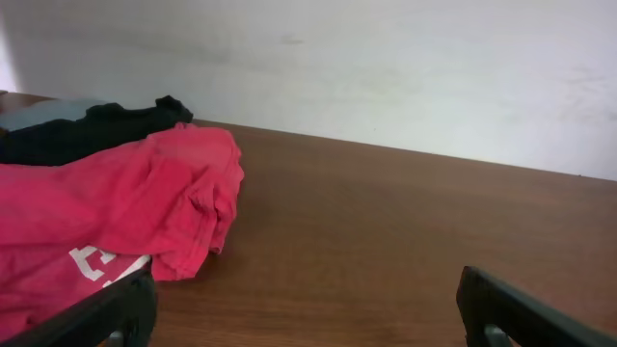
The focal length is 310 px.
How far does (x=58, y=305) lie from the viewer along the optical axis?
23.0 cm

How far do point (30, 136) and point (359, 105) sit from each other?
1.624 feet

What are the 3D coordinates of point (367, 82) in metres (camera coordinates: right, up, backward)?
(0.106, 0.168, -0.574)

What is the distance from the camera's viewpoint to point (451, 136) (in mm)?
626

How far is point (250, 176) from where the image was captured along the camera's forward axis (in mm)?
459

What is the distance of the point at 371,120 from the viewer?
612 millimetres

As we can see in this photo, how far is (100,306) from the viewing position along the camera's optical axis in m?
0.07

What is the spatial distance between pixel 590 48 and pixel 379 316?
0.60 m

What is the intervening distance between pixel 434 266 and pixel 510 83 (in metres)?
0.41

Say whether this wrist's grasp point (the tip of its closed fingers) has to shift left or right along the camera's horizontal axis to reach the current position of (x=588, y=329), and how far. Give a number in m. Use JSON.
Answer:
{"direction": "right", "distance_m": 0.055}

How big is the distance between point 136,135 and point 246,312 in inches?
11.78

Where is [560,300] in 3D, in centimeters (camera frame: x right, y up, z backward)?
(27.7, -13.9, -34.2)

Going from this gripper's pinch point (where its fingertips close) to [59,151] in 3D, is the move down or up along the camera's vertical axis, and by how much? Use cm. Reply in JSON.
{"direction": "up", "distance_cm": 6.0}

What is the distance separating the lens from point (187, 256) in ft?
0.91

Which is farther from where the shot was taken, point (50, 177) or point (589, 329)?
point (50, 177)

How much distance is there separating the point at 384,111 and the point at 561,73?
1.055ft

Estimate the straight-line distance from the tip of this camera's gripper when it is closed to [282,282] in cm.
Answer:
22.3

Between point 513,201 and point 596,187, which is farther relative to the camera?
point 596,187

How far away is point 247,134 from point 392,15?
1.064ft

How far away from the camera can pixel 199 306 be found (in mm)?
268

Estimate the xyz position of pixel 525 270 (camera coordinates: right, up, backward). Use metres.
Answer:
(0.262, -0.117, -0.375)

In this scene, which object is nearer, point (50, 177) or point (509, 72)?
point (50, 177)

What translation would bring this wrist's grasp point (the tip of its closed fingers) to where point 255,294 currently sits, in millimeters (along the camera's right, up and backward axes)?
(-49, -77, -192)

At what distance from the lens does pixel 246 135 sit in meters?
0.58

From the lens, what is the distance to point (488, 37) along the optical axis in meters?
0.53

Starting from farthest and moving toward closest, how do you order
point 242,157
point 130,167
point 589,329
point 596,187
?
point 596,187 > point 242,157 > point 130,167 > point 589,329

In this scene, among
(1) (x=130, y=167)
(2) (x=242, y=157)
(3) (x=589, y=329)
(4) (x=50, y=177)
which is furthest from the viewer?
(2) (x=242, y=157)
